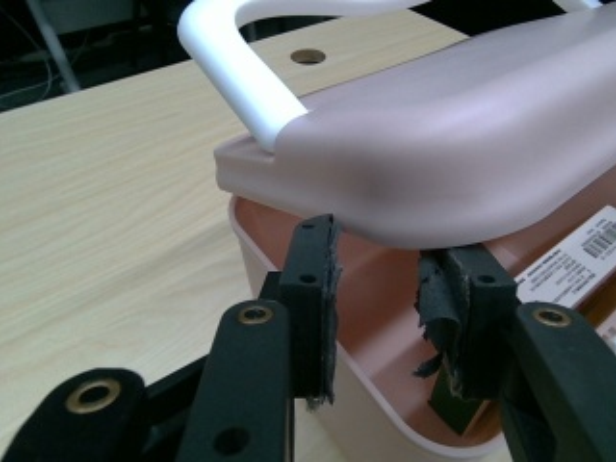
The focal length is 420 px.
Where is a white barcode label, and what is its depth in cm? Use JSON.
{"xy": [570, 272], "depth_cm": 22.5}
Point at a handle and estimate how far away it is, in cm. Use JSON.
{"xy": [266, 106], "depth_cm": 15.0}
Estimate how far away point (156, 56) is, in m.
1.836
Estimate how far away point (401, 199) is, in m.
0.092
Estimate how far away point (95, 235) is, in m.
0.348
